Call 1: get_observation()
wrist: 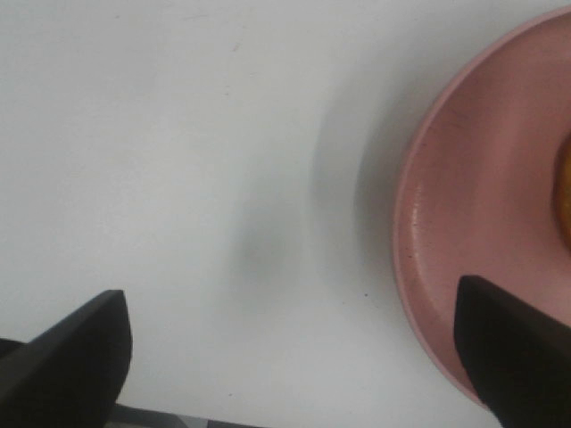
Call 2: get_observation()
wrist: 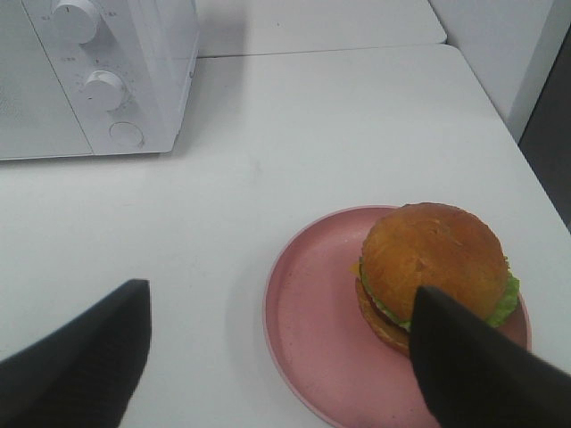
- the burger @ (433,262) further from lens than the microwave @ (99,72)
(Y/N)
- N
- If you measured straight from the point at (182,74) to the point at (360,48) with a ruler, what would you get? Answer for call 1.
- 9.0 centimetres
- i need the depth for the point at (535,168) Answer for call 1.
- 23.2 centimetres
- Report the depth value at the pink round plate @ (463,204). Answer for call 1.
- 23.1 centimetres
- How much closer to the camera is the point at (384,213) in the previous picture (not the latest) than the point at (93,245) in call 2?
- 22.5 centimetres
